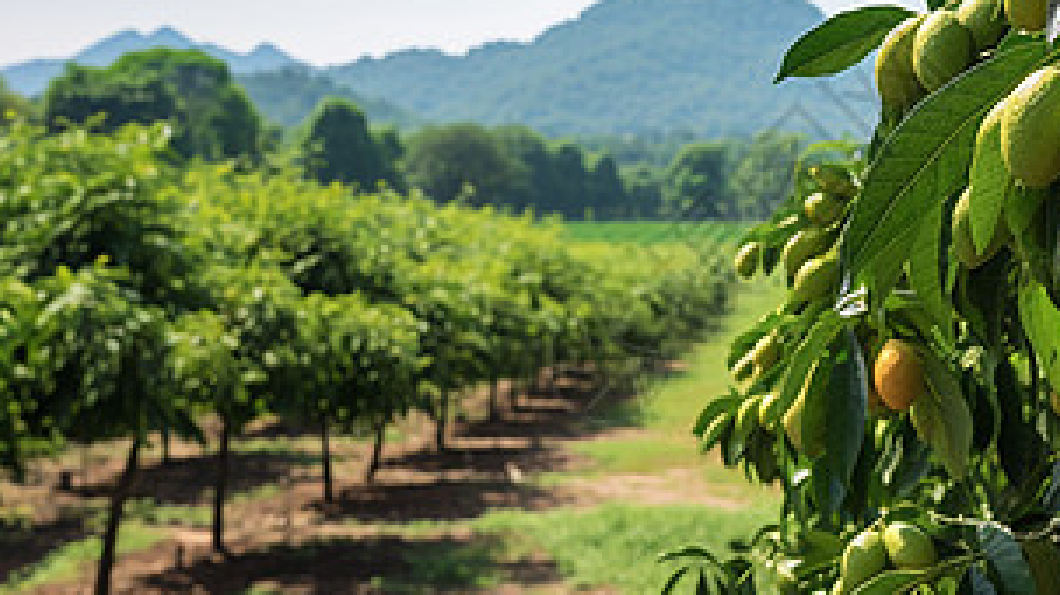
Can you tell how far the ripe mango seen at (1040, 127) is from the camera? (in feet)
4.0 ft.

